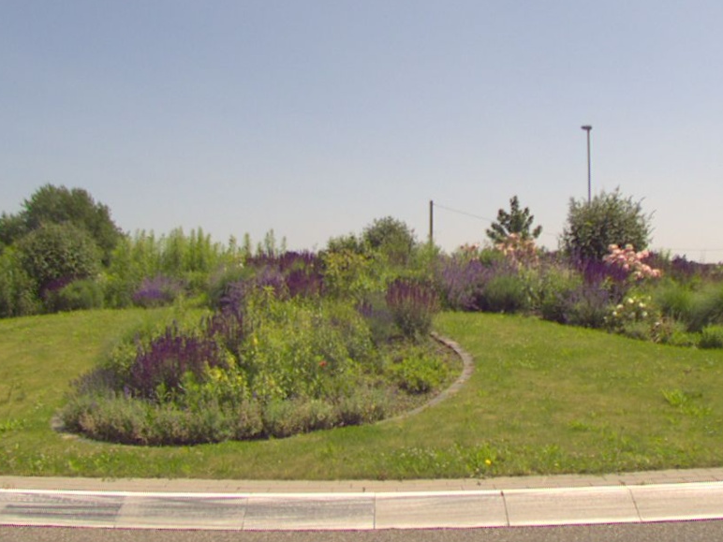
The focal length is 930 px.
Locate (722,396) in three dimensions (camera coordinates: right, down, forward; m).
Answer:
(3.25, 1.10, 8.40)

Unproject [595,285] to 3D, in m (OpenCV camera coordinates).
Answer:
(3.16, 0.20, 12.61)

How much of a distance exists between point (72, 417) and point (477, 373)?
4.04 meters

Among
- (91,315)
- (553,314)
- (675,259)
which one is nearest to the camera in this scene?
(553,314)

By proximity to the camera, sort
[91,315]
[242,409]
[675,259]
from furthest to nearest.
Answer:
[675,259]
[91,315]
[242,409]

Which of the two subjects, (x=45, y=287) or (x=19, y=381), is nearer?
(x=19, y=381)

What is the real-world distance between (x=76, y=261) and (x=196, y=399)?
11462 mm

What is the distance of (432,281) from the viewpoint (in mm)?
13517

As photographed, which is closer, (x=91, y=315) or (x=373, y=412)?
(x=373, y=412)

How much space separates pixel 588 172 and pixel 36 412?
34.4m

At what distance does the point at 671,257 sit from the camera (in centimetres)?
1882

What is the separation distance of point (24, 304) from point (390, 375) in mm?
10189

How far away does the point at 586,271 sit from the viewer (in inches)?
548

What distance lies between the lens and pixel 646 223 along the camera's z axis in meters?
17.1

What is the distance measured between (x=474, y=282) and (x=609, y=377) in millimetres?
4870

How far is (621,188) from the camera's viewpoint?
55.9ft

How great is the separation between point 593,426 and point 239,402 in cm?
282

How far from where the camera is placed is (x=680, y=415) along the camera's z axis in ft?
25.3

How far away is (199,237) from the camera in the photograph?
19665mm

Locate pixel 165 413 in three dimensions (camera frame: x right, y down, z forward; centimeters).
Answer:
(-159, 112, 758)

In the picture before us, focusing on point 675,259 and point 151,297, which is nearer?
point 151,297

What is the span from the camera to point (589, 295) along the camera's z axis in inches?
490

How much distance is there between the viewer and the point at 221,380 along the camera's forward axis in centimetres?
776
